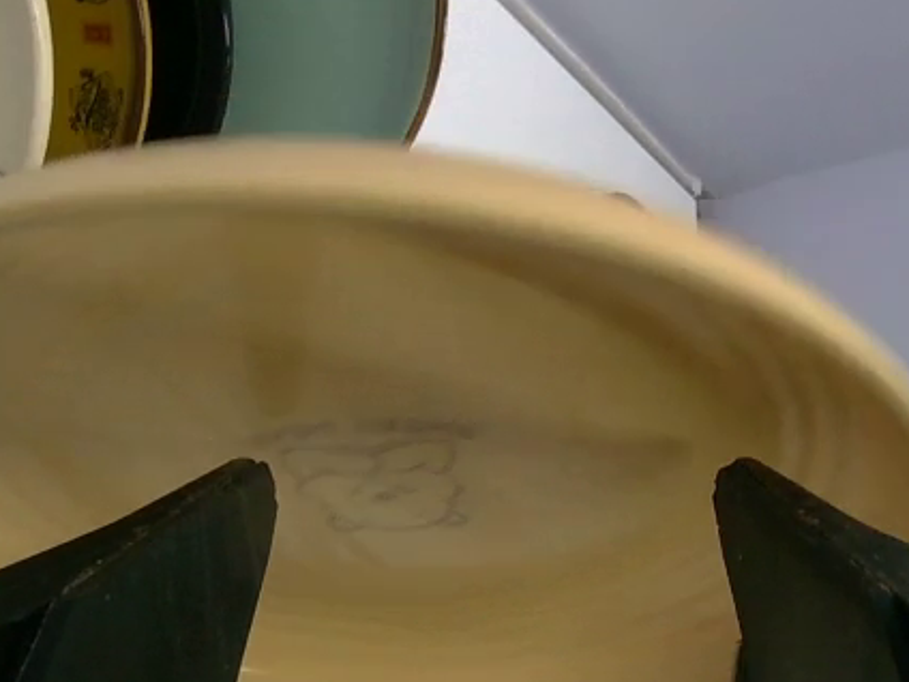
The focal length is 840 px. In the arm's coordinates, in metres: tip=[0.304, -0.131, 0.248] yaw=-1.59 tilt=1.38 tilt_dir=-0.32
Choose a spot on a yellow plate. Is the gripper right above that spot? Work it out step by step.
Yellow plate: pixel (500, 468)
Spot straight below the gripper: (290, 507)
Gap right in the picture ~ 0.024 m
Gap up in the picture ~ 0.007 m
Picture right, in the arm's axes = (cos(yaw), sin(yaw)) = (cos(-1.59), sin(-1.59)) = (-0.019, -1.000)
Picture up, in the arm's axes = (-sin(yaw), cos(yaw)) = (1.000, -0.019)
Move = gap right * picture right + gap up * picture up = 0.024 * (-0.019, -1.000) + 0.007 * (1.000, -0.019) = (0.007, -0.024) m
New position = tip + move = (0.304, -0.131) + (0.007, -0.024) = (0.311, -0.155) m
Length of the move = sqrt(0.007**2 + (-0.024)**2) = 0.025 m
Lined up (within 0.02 m)? 0.025 >= 0.02, so no
